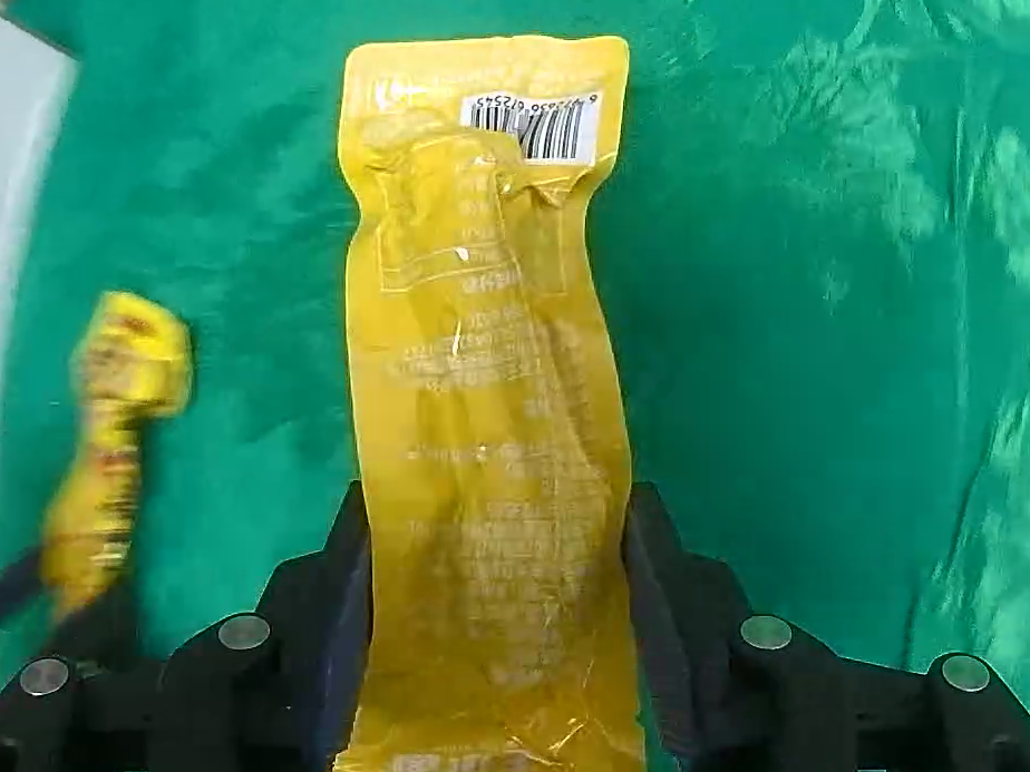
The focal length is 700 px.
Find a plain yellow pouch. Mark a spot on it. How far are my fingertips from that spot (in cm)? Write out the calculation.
Where the fingertips would meet: at (501, 518), depth ≈ 12.9 cm
Plain yellow pouch: at (452, 338), depth ≈ 11.3 cm
Ahead = object depth − fingertip depth = 11.3 − 12.9 = -1.6 cm
Right of the fingertips ≈ -0.8 cm
Down from the fingertips ≈ -3.5 cm
Straight-line distance = √(ahead² + right² + down²) = √((-1.6)² + (-0.8)² + (-3.5)²) = 3.9 cm
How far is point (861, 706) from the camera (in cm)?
6.3
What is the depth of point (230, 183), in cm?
28.0
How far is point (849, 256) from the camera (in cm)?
16.4
